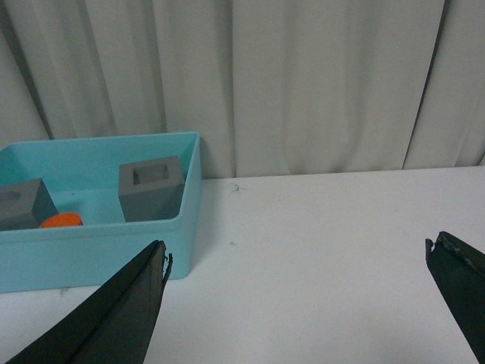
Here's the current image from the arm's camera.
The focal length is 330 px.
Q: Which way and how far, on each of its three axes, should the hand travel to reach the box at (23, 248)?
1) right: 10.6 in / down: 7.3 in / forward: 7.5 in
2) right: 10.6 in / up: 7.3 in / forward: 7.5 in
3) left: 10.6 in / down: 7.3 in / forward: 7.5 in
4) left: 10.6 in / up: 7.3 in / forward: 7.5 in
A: 3
